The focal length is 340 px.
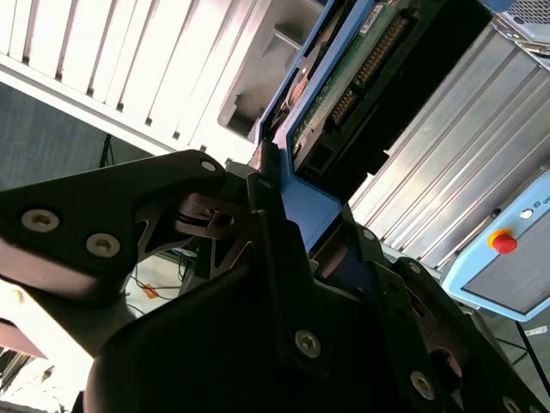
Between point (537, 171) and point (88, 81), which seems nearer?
point (88, 81)

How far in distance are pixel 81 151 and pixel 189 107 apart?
111.8cm

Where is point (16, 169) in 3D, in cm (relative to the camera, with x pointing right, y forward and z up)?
(-106.4, 139.1, 14.6)

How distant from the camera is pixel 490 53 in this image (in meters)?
0.407

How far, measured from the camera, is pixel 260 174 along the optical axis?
121 millimetres

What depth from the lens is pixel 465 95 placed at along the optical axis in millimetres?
432

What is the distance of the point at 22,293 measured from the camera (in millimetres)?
65

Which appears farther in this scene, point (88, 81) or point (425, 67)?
point (88, 81)

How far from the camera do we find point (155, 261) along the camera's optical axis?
1442mm

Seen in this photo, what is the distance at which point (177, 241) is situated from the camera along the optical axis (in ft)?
0.341

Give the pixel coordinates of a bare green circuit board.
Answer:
[344, 77]

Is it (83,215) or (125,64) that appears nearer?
(83,215)

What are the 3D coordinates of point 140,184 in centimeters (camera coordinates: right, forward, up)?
(-3.5, 8.9, 0.5)

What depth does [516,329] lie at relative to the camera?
70.89 inches

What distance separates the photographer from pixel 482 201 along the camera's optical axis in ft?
1.689

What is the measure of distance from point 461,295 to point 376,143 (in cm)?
54.6

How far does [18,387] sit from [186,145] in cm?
197.7

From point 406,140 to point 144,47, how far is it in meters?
0.356
